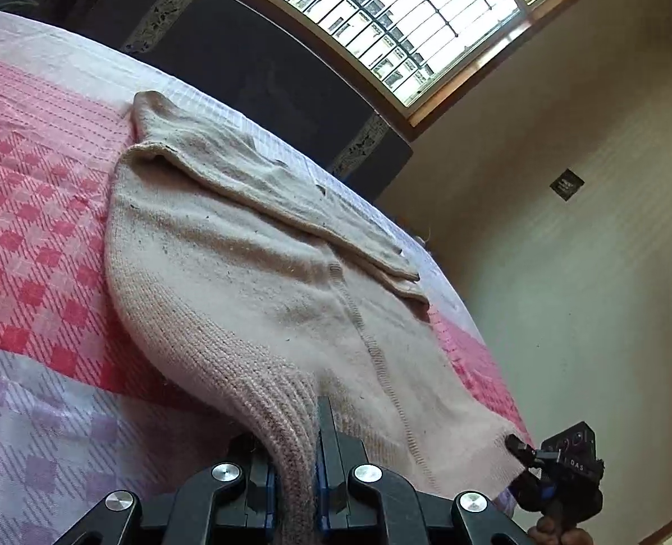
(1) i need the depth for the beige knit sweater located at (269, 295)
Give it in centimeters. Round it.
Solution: 26 cm
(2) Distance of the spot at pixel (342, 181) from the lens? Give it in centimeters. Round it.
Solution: 161 cm
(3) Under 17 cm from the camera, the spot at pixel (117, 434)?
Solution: Yes
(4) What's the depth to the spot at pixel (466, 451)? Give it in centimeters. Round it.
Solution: 30 cm
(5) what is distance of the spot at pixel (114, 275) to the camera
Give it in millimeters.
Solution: 149 mm
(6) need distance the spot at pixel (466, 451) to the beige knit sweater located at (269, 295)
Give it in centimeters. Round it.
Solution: 25 cm
